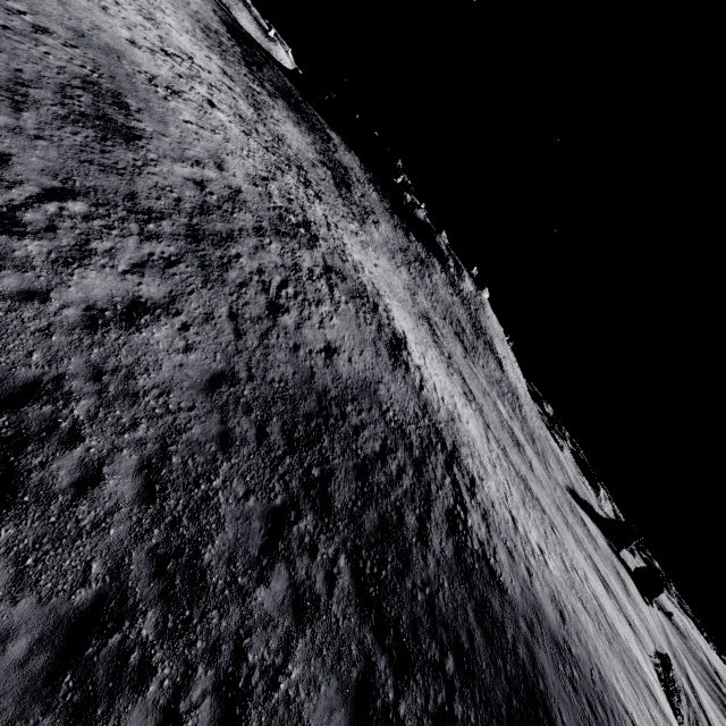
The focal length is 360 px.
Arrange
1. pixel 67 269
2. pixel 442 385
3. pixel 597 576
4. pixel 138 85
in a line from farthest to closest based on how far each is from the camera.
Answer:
pixel 597 576 > pixel 442 385 > pixel 138 85 > pixel 67 269

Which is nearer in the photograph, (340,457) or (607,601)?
(340,457)

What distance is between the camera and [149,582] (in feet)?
20.9

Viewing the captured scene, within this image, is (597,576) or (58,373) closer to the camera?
(58,373)

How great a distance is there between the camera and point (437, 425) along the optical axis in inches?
813

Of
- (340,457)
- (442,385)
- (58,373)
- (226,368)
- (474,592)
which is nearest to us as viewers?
(58,373)

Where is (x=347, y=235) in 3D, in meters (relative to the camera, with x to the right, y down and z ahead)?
(-1.53, -12.73, 36.22)

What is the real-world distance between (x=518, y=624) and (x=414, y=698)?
7.29 metres

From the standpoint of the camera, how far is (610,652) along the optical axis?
68.1 feet

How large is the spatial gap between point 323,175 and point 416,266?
2414 cm

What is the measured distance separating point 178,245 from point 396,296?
28.7m

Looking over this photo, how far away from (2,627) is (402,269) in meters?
54.4

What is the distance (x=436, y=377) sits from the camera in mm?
28906

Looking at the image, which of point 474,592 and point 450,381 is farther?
point 450,381

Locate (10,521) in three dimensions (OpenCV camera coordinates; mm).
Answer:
(-5371, 2413, 5535)

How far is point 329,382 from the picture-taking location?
14.3 meters

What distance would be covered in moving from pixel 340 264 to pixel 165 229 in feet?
46.4

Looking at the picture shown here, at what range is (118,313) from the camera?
889cm

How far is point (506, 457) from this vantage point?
34.4 metres

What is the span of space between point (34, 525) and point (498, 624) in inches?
556

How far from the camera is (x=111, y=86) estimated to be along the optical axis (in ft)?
45.5

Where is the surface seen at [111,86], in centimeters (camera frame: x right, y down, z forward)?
(-959, -1055, 1386)

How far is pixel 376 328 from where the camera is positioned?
22641mm
